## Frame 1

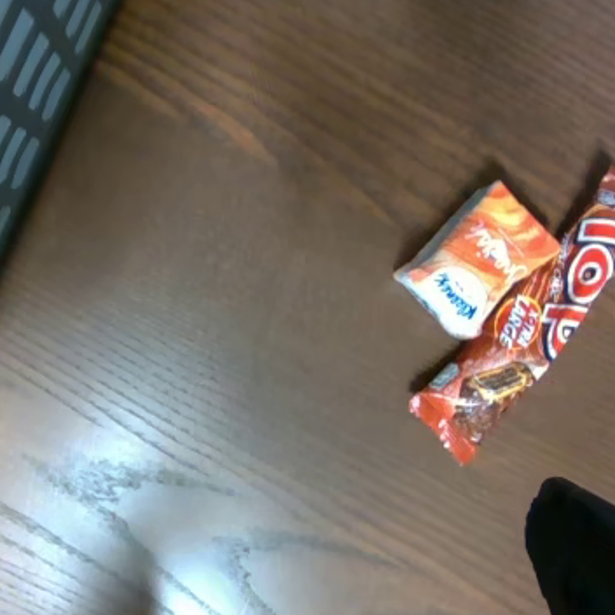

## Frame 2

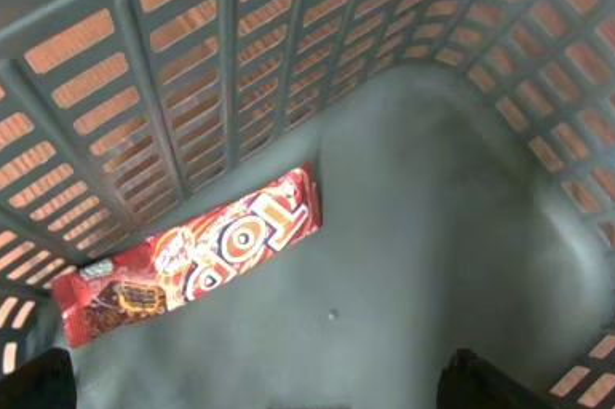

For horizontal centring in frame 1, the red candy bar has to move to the left.
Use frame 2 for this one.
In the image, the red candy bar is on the left.
